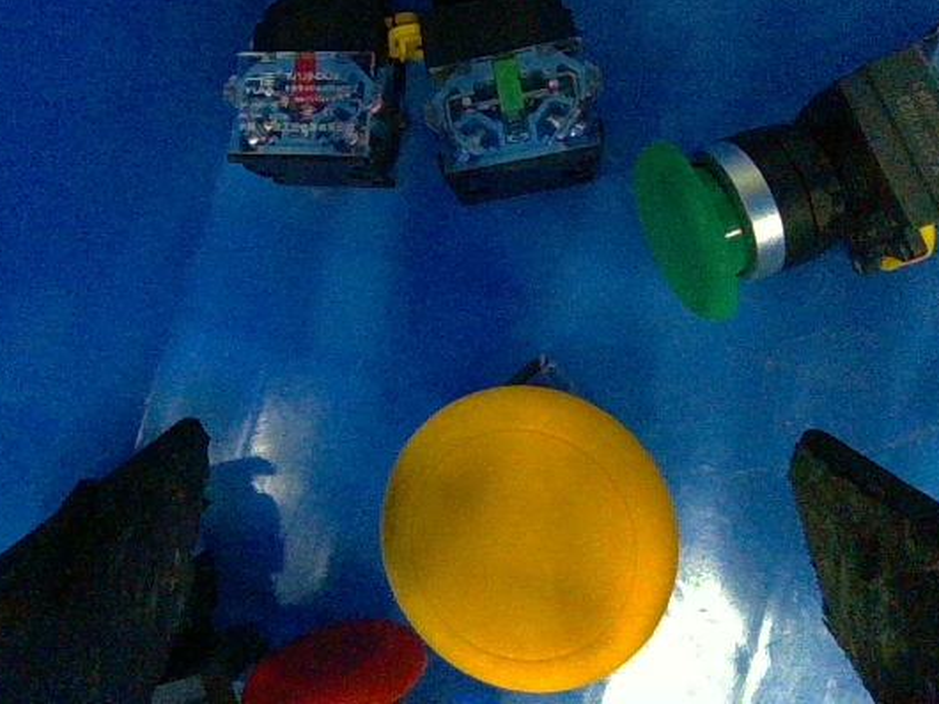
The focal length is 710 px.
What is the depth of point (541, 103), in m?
0.142
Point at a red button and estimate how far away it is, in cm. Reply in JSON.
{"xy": [337, 665], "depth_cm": 14.0}
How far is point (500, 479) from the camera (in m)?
0.089
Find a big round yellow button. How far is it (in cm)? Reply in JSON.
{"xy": [530, 543], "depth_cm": 8.8}
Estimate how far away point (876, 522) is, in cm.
8.4
